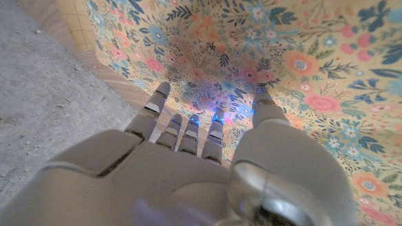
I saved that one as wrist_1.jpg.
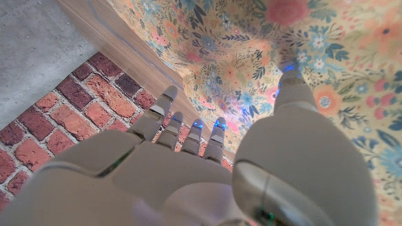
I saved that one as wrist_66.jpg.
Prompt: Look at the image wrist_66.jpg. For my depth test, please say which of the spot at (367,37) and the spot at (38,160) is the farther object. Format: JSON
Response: {"estimate": "spot at (38,160)"}

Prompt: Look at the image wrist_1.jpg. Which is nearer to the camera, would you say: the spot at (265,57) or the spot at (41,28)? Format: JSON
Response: {"estimate": "spot at (265,57)"}

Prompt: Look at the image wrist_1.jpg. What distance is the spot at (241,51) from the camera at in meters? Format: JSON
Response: {"estimate_m": 0.111}

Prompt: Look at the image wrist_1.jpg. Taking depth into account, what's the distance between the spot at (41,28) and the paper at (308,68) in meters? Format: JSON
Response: {"estimate_m": 0.512}

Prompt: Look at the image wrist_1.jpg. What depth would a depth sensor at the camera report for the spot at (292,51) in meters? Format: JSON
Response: {"estimate_m": 0.095}

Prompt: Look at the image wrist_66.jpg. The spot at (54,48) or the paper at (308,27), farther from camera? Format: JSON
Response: {"estimate": "spot at (54,48)"}

